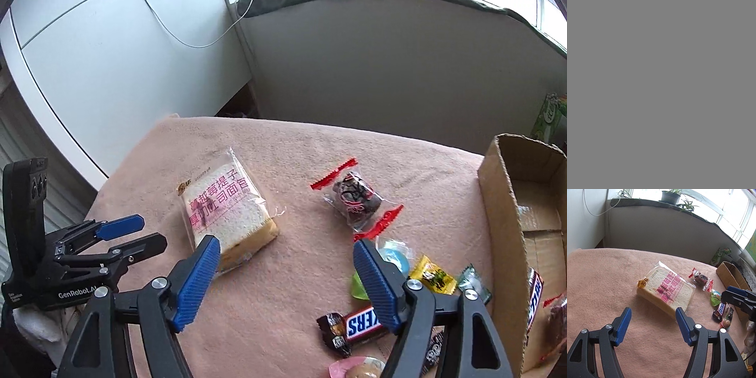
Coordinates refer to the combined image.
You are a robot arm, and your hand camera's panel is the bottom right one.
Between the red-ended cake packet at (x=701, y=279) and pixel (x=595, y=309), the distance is 28.0 centimeters.
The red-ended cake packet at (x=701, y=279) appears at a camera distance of 24.8 centimeters.
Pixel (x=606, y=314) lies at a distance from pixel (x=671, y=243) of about 73.6 centimeters.
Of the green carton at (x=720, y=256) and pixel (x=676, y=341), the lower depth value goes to pixel (x=676, y=341).
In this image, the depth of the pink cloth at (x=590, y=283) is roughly 16.2 centimeters.
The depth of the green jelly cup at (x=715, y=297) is 23.4 centimeters.
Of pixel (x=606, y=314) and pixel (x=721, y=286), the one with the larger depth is pixel (x=721, y=286).
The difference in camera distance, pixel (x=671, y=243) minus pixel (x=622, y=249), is 45.4 centimeters.
